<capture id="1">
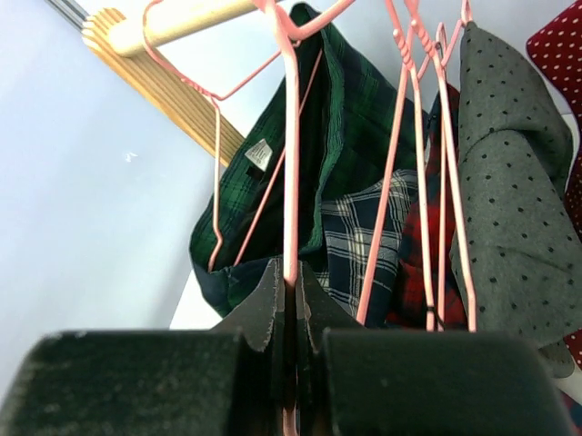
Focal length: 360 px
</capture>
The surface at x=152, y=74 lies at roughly 36.7 centimetres from the camera.
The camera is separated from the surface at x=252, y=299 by 9.9 centimetres.
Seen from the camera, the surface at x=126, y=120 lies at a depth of 85.7 centimetres.
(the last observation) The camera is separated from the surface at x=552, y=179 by 34.3 centimetres.
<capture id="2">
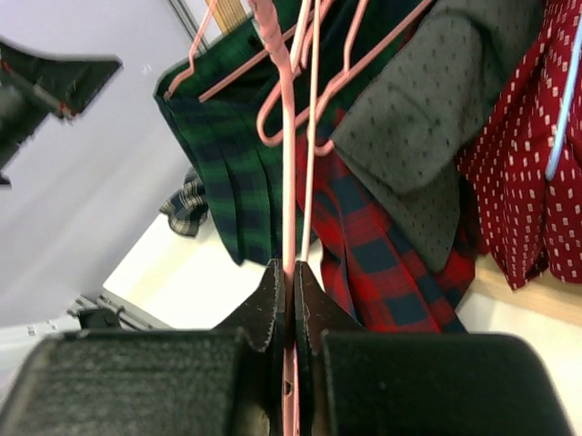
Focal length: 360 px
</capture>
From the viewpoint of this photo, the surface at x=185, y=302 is 74.5 centimetres away.
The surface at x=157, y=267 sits 84.8 centimetres from the camera.
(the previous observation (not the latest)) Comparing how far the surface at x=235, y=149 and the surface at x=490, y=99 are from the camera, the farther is the surface at x=235, y=149.
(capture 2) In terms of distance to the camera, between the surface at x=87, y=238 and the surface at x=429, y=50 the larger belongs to the surface at x=87, y=238.
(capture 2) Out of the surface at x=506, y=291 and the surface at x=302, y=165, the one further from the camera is the surface at x=506, y=291.
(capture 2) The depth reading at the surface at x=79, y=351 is 3.3 centimetres.
